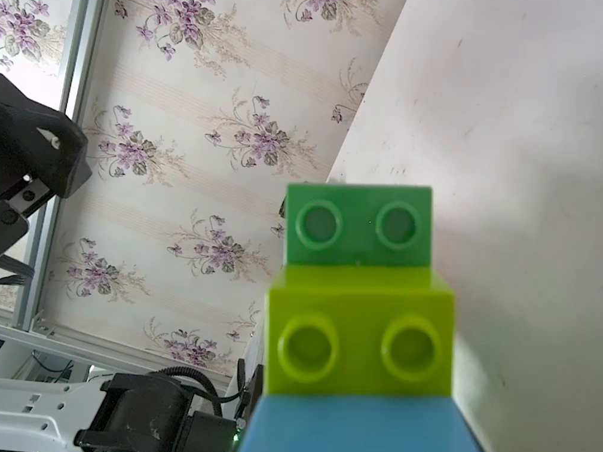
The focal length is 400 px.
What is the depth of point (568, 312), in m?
0.12
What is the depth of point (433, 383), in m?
0.07
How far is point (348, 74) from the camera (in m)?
0.63
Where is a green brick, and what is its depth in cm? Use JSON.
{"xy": [380, 208], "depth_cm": 8.8}
